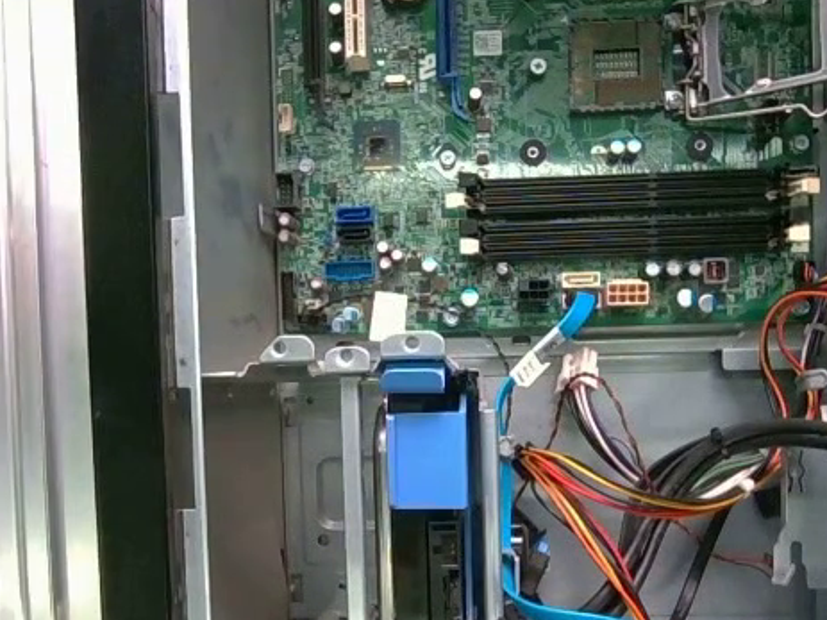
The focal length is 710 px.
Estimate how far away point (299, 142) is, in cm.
33.0
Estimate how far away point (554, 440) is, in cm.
33.8
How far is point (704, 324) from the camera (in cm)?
32.7
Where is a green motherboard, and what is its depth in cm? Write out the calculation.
Position in the image: (493, 156)
Endpoints: (277, 156), (815, 156)
Apparent size = 815 - 277 = 538 px
Real size ≈ 24.5 cm
Depth = focal length · real size / apparent size = 710 · 24.5 / 538 = 32.3 cm
